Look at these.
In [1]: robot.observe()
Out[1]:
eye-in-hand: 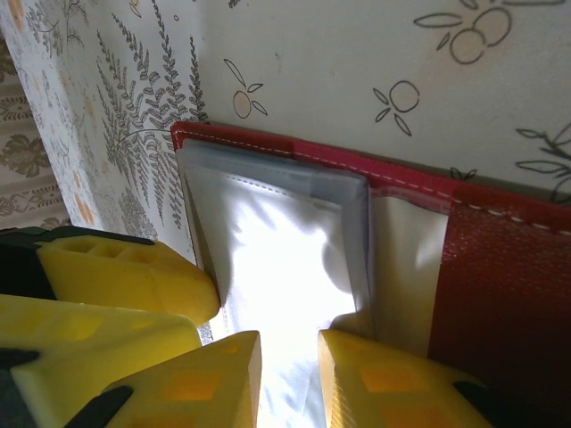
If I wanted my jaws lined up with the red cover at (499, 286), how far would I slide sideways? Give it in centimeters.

right 3

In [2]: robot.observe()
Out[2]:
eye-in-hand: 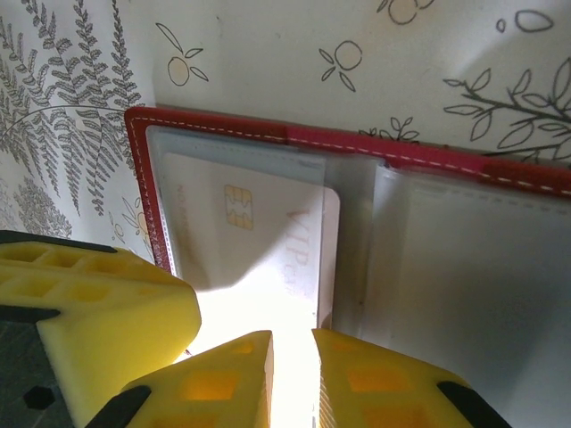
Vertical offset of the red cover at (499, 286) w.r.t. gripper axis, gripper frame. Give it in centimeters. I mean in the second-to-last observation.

up 4

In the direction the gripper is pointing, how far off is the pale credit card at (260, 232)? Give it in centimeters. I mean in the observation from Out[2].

1

